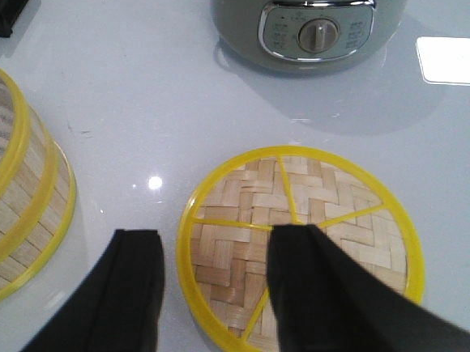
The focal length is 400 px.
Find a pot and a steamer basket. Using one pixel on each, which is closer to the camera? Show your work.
Pot: pixel (294, 18), depth ~ 41.6 cm
Steamer basket: pixel (13, 185), depth ~ 31.8 cm
Compare the depths: 31.8 < 41.6
Answer: steamer basket
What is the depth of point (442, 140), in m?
0.446
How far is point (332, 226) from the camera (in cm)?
35.8
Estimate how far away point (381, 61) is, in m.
0.519
